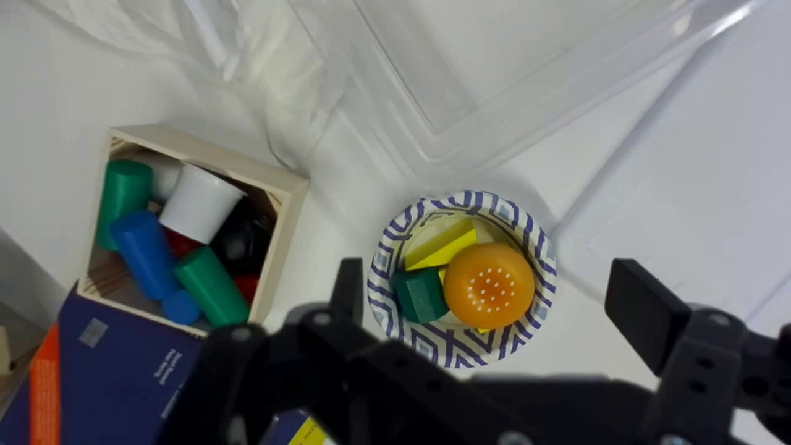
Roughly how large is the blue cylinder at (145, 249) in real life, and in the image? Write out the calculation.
Actual size ≈ 6.2 cm
Endpoints: (127, 214), (169, 297)
Size in pixels = √((169 - 127)² + (297 - 214)²) = 93 px
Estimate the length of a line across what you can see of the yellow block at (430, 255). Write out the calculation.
Actual size ≈ 6.2 cm
Endpoints: (407, 271), (474, 229)
Size in pixels = √((474 - 407)² + (271 - 229)²) = 79 px
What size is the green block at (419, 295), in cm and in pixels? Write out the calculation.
Actual size ≈ 4.2 cm
Endpoints: (412, 272), (427, 322)
Size in pixels = √((427 - 412)² + (322 - 272)²) = 52 px
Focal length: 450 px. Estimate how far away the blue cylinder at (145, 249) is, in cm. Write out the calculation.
Distance = focal length × actual size / size in pixels = 450 × 6.2 / 93 = 30.0 cm
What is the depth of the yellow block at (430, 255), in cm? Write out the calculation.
Distance = focal length × actual size / size in pixels = 450 × 6.2 / 79 = 35.3 cm
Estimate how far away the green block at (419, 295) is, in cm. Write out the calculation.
Distance = focal length × actual size / size in pixels = 450 × 4.2 / 52 = 36.3 cm
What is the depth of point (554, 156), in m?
0.367
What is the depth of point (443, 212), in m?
0.361
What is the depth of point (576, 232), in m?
0.381
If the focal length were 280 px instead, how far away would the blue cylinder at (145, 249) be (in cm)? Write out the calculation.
Distance = focal length × actual size / size in pixels = 280 × 6.2 / 93 = 18.7 cm
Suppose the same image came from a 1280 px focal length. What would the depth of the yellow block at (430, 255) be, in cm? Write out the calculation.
Distance = focal length × actual size / size in pixels = 1280 × 6.2 / 79 = 100.5 cm
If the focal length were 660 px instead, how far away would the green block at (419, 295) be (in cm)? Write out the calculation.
Distance = focal length × actual size / size in pixels = 660 × 4.2 / 52 = 53.3 cm
